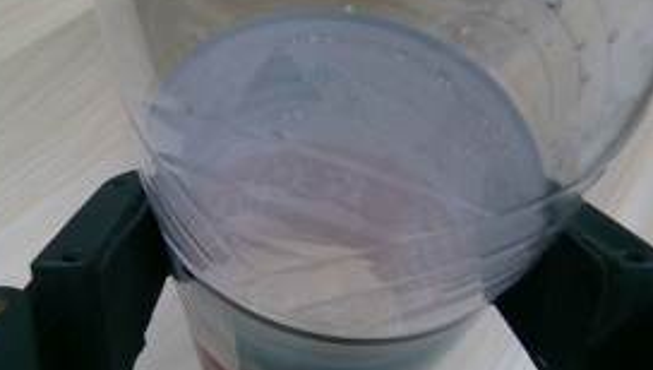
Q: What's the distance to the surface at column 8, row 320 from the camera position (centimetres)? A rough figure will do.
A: about 6 centimetres
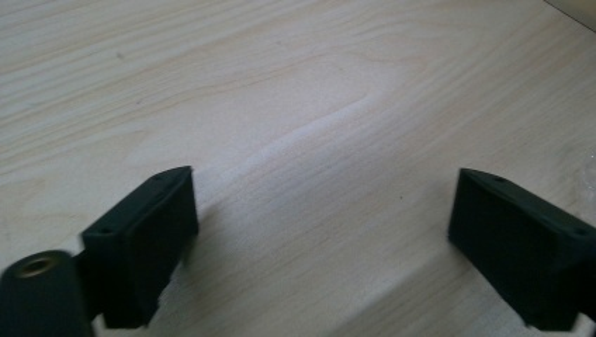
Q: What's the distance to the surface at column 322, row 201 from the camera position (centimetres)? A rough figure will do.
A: about 10 centimetres
